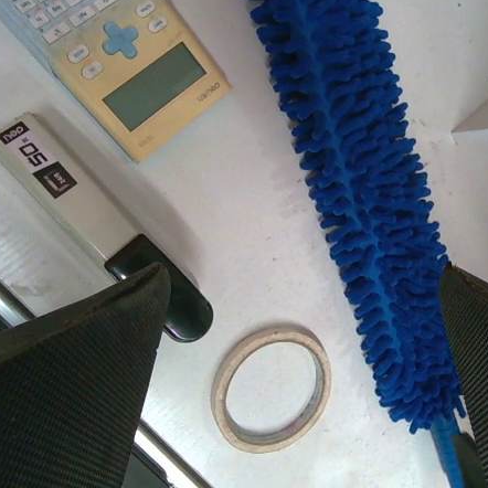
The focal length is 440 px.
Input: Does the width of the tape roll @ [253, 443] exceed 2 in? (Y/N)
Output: Y
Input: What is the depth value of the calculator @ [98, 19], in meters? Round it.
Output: 0.24 m
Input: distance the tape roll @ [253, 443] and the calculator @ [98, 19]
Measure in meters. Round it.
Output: 0.29 m
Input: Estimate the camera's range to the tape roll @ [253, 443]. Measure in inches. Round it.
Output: 12 in
